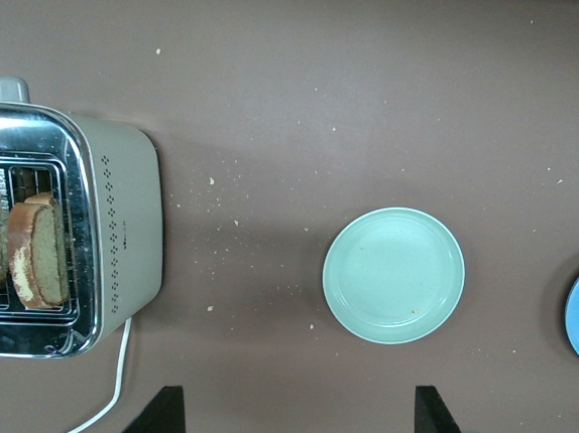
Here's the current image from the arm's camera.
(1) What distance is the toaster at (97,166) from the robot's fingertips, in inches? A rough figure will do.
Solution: 13 inches
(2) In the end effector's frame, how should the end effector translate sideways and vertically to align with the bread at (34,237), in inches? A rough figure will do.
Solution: left by 10 inches / up by 2 inches
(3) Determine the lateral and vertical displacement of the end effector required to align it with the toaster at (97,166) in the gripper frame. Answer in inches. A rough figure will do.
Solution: left by 8 inches / up by 5 inches
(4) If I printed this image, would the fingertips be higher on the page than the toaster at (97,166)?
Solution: no
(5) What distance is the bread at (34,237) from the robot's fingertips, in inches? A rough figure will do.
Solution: 12 inches
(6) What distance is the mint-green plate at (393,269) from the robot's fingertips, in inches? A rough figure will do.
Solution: 16 inches
